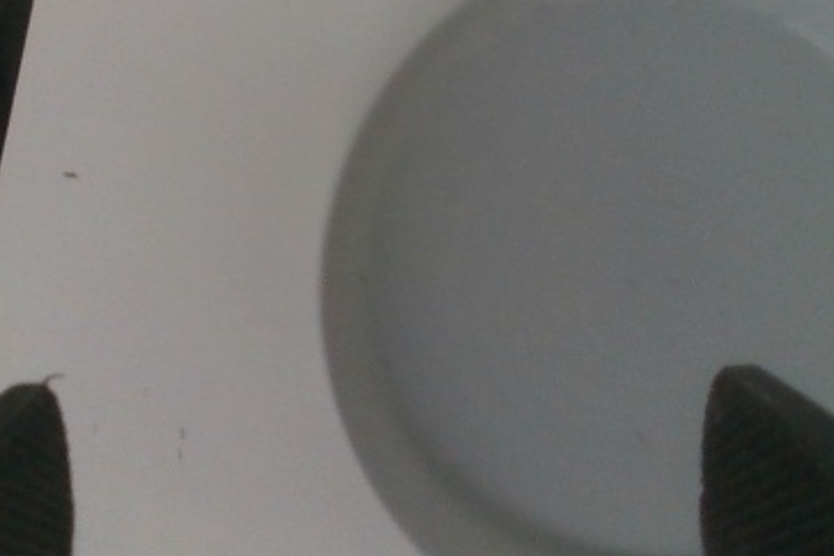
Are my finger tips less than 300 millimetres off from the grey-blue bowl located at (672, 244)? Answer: Yes.
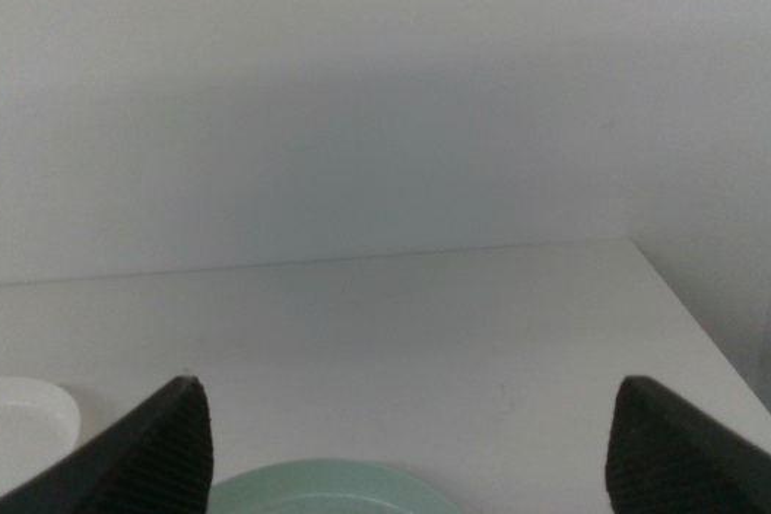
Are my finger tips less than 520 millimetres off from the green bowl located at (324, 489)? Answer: Yes.
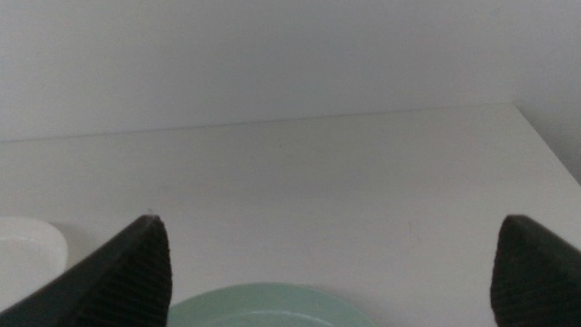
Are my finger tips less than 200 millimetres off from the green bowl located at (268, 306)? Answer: No.
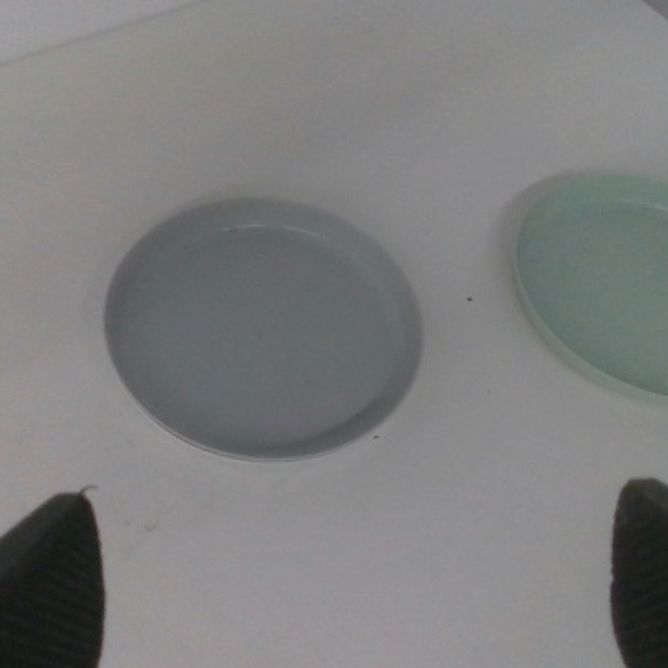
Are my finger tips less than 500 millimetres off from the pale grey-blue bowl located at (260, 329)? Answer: Yes.
